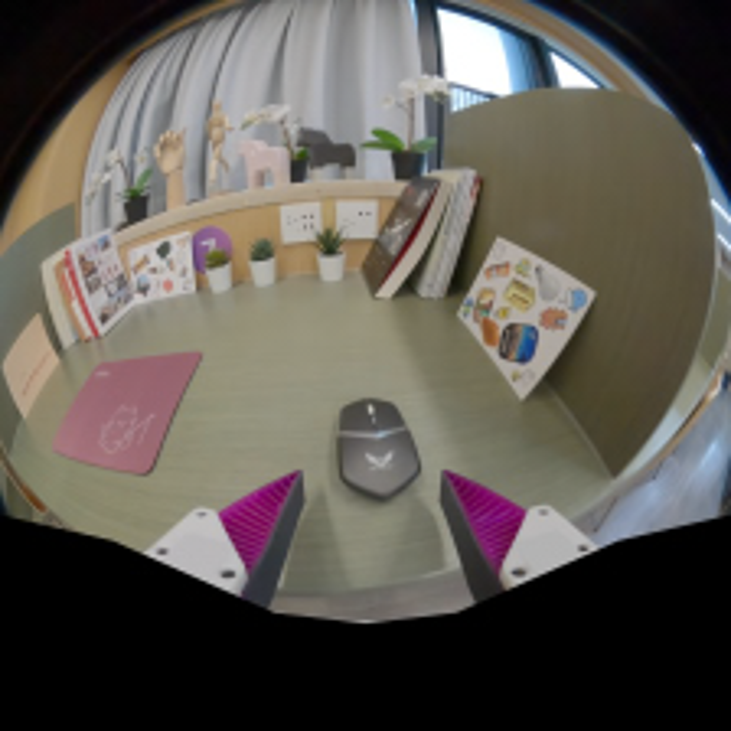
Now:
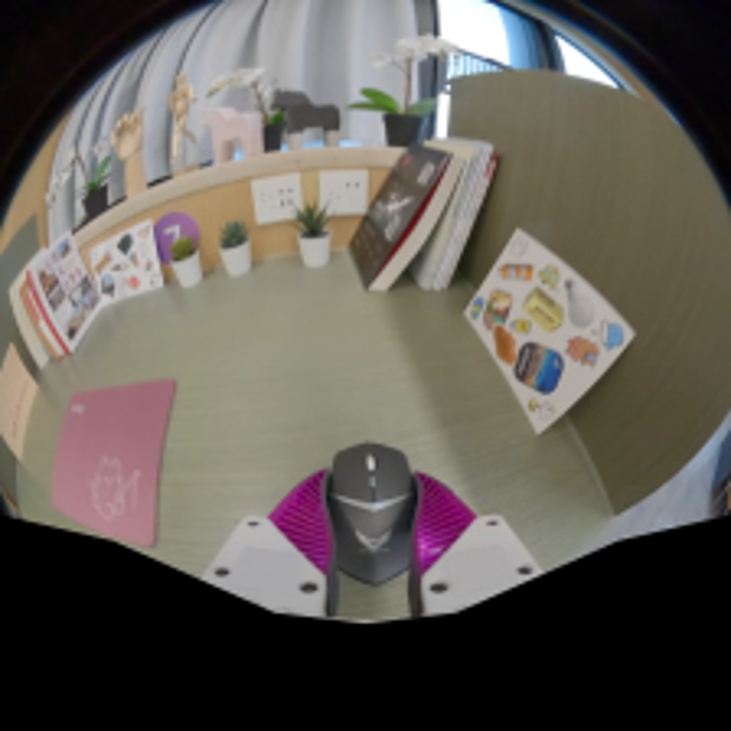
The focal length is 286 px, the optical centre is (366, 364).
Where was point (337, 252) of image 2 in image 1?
[351, 272]
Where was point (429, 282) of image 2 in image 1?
[427, 291]
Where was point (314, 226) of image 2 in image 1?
[331, 246]
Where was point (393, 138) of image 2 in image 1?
[399, 173]
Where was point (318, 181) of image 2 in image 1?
[335, 208]
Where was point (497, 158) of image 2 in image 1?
[480, 181]
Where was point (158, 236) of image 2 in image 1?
[194, 247]
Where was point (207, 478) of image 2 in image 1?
[217, 419]
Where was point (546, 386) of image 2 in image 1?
[525, 357]
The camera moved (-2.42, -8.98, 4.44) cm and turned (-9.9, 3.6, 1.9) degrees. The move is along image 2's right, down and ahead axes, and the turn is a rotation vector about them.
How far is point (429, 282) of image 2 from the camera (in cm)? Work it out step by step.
Same point in image 1: (427, 291)
Lens distortion: small
Without the rotation = (427, 291) rotated by (9.9, -3.6, -1.9) degrees = (408, 235)
Disparity in y = 235 - 282 = -47 px
Pixels from centre = 235 - 364 = -129 px
Depth = (focal length * move down - pixels from centre * move ahead) / disparity = (286 * (-8.98) - (-129) * 4.44) / (-47) = (-2568.28 - (-572.76)) / (-47) = -1995.52 / (-47) = 42.5 cm
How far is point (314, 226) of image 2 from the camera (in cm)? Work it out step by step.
Same point in image 1: (331, 246)
Lens distortion: too large to triangulate
Depth ~ 45.2 cm
